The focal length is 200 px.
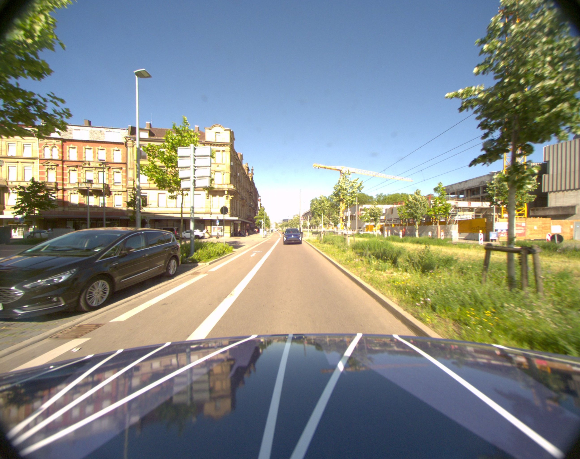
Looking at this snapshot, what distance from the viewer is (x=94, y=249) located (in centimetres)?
588

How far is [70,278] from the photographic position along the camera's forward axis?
3.78m

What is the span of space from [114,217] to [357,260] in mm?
37653

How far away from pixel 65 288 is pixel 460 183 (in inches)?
3187

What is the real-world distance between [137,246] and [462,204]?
5562 centimetres

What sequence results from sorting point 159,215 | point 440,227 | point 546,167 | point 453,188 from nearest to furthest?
1. point 440,227
2. point 159,215
3. point 546,167
4. point 453,188

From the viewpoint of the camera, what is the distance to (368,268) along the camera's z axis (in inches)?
312

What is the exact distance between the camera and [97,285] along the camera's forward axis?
416 centimetres

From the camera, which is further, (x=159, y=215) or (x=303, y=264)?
(x=159, y=215)

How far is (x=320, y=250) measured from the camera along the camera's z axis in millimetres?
13737

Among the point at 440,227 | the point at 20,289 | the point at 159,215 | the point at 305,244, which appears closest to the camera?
the point at 20,289

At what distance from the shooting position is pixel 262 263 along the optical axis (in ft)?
33.6

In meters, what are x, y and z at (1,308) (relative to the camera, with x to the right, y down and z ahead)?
(-4.40, 1.16, 3.09)

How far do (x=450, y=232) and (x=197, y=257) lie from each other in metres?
34.4

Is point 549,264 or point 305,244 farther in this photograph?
point 305,244

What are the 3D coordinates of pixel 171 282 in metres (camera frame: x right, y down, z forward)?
(-4.00, 1.69, 6.83)

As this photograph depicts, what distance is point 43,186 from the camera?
20.5m

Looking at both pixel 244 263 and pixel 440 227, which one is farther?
pixel 440 227

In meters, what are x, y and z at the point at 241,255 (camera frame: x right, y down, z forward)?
(-3.23, 1.54, 13.33)

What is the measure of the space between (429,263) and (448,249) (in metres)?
12.1

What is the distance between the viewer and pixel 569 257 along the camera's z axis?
9.58 meters

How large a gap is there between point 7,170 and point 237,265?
46723mm

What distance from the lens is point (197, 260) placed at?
375 inches
